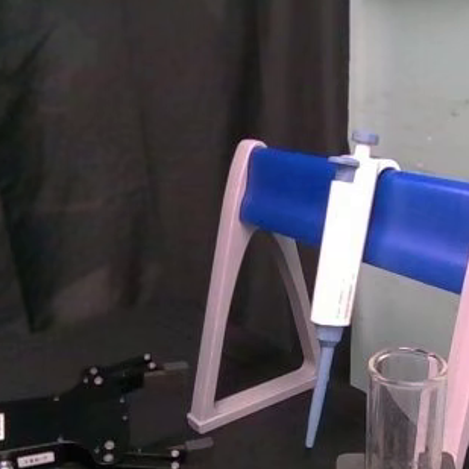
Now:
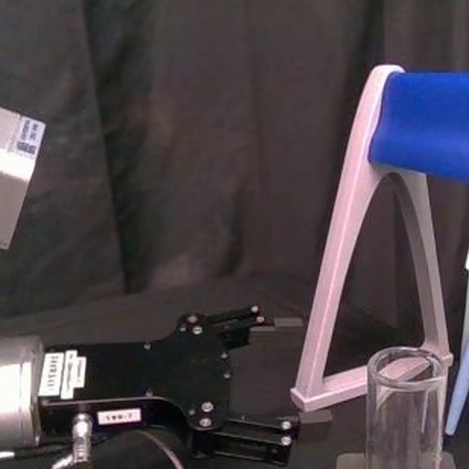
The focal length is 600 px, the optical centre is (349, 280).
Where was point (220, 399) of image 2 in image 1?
[121, 438]
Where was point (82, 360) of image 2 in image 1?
[1, 416]
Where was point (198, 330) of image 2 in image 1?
[98, 380]
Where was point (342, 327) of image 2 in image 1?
[233, 352]
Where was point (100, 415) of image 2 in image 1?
[20, 460]
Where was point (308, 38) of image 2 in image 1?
[191, 89]
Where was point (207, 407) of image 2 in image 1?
[109, 445]
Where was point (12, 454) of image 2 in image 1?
out of view
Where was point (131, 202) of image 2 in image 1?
[30, 248]
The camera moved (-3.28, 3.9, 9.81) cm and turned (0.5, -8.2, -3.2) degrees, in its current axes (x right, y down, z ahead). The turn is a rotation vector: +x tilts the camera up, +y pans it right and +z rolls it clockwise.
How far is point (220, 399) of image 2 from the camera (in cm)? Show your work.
Same point in image 1: (121, 438)
Lens distortion: small
Without the rotation = (121, 438) rotated by (-0.5, 8.2, 3.2) degrees = (206, 427)
Disparity in y = 427 - 399 = 28 px
Pixels from centre = 427 - 280 = 147 px
Depth = (focal length * move down - pixels from centre * move ahead) / disparity = (600 * 3.9 - 147 * 9.81) / 28 = (2340 - 1442.07) / 28 = 897.93 / 28 = 32.1 cm
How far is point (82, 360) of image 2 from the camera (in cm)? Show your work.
Same point in image 1: (1, 416)
Lens distortion: too large to triangulate
Estimated depth: about 31.9 cm
